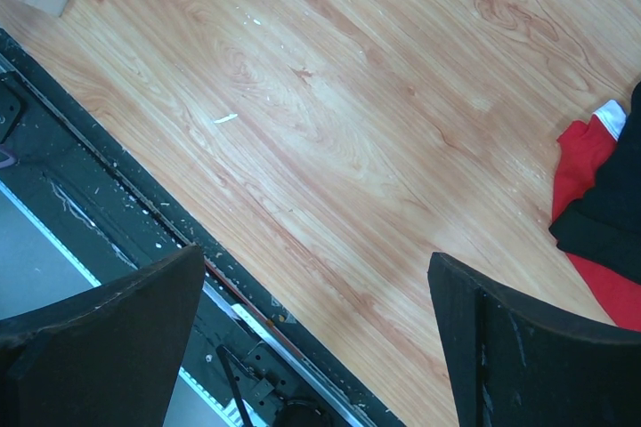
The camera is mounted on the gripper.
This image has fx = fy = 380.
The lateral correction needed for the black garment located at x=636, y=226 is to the right.
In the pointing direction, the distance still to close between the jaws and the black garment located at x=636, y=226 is 0.108 metres.
